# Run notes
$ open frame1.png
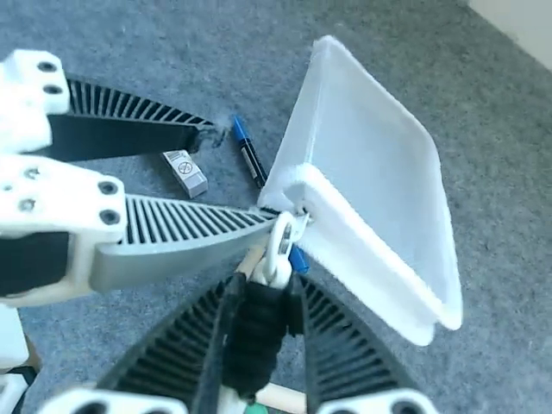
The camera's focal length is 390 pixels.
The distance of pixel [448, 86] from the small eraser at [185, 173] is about 265 mm.
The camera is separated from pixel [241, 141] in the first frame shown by 314 mm.
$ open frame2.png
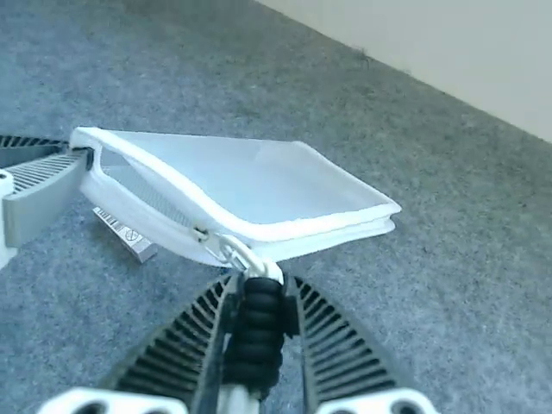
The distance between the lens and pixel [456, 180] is 383 mm.
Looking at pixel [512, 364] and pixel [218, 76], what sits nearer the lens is pixel [512, 364].
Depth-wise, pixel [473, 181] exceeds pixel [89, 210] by 58 mm.
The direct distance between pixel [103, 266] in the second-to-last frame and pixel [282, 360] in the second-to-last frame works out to 178 mm.
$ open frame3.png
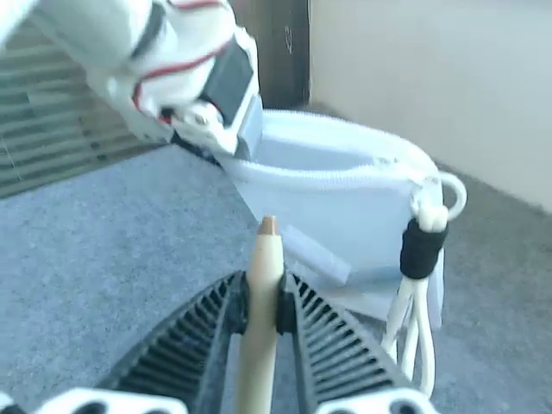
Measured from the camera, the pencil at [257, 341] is 128 mm away.
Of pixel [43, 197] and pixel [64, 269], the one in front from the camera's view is pixel [64, 269].
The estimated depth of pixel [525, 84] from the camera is 457 mm.
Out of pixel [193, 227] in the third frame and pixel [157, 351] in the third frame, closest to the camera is pixel [157, 351] in the third frame.
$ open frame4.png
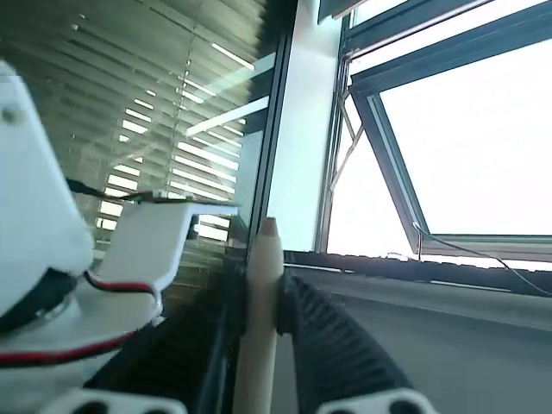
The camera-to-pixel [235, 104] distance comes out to 752 mm.
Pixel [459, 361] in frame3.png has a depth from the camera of 312 mm.
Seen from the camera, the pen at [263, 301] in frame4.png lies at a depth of 123 mm.
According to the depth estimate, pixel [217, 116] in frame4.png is 734 mm from the camera.
